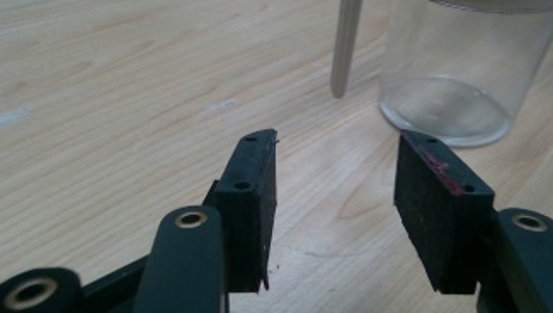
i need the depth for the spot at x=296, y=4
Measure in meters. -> Roughly 0.348 meters.
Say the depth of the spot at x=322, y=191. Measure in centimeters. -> About 17.2 centimeters from the camera.
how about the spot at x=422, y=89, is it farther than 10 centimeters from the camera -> yes
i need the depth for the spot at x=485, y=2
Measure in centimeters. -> Close to 13.9 centimeters.
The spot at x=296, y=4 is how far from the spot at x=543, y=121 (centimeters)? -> It's about 23.6 centimeters.
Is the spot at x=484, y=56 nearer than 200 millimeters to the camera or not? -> yes
